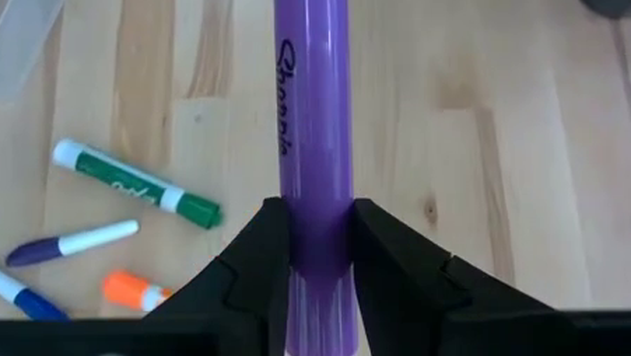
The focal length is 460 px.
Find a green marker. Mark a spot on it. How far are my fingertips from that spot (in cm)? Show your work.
Where the fingertips would meet: pixel (328, 222), depth ≈ 10.9 cm
Green marker: pixel (77, 156), depth ≈ 30.4 cm
Ahead = object depth - fingertip depth = 30.4 - 10.9 = 19.5 cm
Right of the fingertips ≈ -14.9 cm
Down from the fingertips ≈ -1.1 cm
Straight-line distance = √(ahead² + right² + down²) = √(19.5² + (-14.9)² + (-1.1)²) = 24.6 cm
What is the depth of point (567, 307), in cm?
27.2
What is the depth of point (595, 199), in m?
0.28
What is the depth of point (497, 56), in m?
0.31
